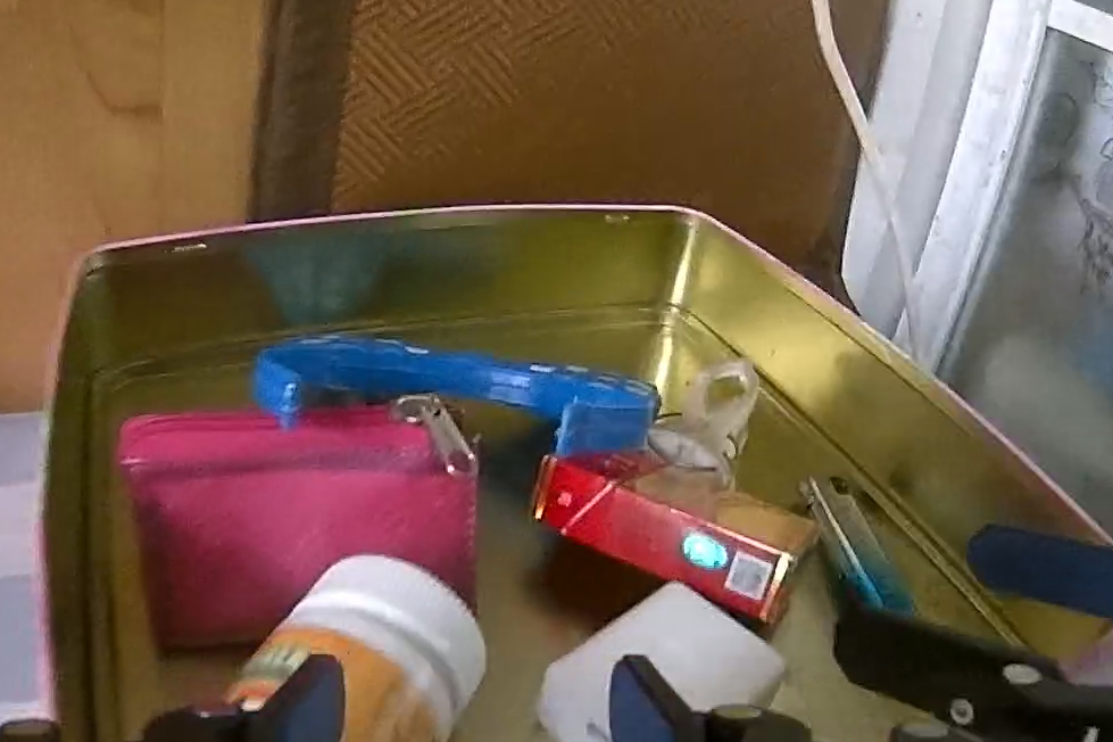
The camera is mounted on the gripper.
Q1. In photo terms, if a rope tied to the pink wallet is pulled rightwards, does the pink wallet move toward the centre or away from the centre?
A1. toward the centre

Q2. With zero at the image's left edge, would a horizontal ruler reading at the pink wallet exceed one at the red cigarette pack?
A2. no

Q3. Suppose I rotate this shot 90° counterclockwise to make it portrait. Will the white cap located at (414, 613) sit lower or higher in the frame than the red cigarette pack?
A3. lower

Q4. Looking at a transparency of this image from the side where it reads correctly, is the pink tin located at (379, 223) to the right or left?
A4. left

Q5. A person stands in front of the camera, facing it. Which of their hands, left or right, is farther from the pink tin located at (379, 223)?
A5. left

